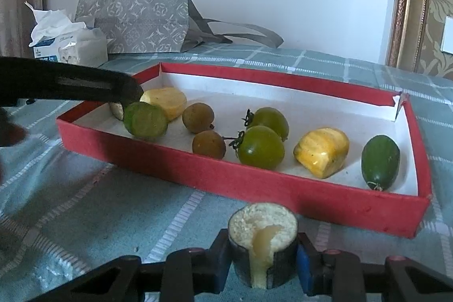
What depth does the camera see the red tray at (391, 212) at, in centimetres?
That's 17.0 centimetres.
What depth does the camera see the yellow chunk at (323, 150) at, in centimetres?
That's 22.4 centimetres.
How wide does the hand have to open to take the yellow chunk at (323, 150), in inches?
Something like 1.6 inches.
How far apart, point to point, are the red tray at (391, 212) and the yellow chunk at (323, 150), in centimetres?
Straight line: 7.6 centimetres.
